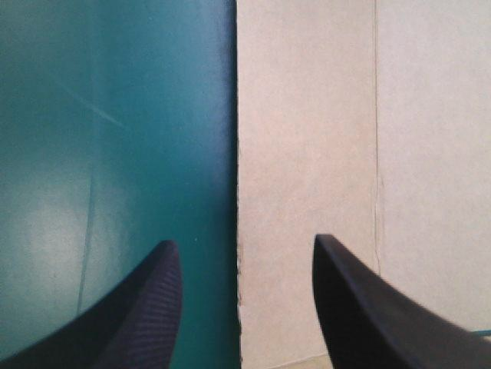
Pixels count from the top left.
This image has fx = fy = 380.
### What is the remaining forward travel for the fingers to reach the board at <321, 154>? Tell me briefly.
It's 5.5in.

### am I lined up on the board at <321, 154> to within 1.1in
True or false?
false

